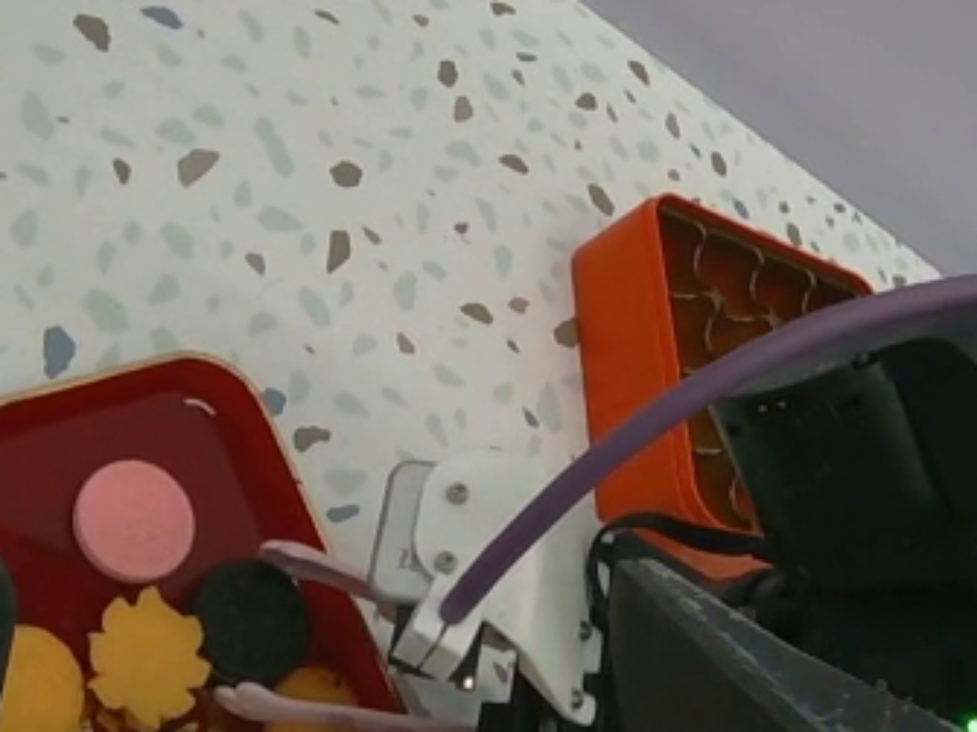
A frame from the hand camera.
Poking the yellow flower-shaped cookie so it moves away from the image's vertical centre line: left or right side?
right
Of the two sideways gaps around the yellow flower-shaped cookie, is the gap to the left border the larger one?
no
